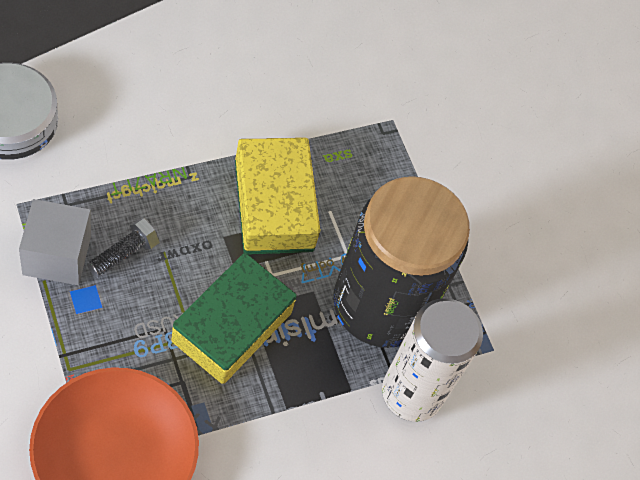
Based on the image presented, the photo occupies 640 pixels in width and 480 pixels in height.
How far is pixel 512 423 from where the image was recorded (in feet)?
3.449

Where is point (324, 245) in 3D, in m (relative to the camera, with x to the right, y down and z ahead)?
(0.004, 0.005, 1.105)

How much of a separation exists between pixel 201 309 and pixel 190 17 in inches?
12.86

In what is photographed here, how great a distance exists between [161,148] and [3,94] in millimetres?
145

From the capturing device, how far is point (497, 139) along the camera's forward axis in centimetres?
118.7

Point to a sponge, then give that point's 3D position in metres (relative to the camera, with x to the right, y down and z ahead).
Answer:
(233, 318), at (-0.070, 0.064, 1.020)

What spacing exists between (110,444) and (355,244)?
24.9 centimetres

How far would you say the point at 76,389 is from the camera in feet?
3.248

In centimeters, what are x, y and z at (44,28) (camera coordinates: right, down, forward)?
(-34.5, -26.5, 156.7)

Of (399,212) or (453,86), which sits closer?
(399,212)

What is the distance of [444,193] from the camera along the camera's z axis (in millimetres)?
970

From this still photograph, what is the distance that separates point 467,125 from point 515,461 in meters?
0.330

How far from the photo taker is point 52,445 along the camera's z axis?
0.974m

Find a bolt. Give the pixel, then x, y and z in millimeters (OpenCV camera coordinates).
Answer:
[125,247], at (-164, 6, 1055)

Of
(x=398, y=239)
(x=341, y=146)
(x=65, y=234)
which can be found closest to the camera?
(x=398, y=239)

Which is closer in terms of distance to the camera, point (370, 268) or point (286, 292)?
point (370, 268)

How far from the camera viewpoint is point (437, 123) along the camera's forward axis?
118.5 centimetres

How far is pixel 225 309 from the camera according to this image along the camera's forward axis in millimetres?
1023

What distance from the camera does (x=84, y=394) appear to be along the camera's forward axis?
99.4 centimetres
